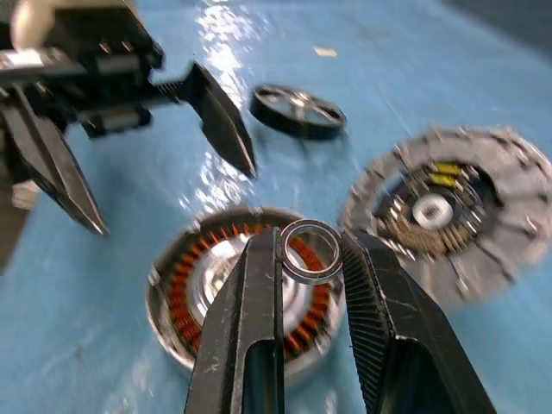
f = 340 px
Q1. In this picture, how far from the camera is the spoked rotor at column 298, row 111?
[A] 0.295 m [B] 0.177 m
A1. [A] 0.295 m

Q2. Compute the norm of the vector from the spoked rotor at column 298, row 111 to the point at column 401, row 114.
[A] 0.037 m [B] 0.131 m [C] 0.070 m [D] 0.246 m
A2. [B] 0.131 m

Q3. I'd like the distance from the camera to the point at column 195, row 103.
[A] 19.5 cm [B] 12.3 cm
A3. [A] 19.5 cm

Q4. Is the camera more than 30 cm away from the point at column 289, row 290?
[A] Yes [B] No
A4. [B] No

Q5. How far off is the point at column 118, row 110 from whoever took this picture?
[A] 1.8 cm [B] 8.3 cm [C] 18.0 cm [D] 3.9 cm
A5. [C] 18.0 cm

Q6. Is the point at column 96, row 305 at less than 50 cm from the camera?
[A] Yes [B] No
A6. [A] Yes

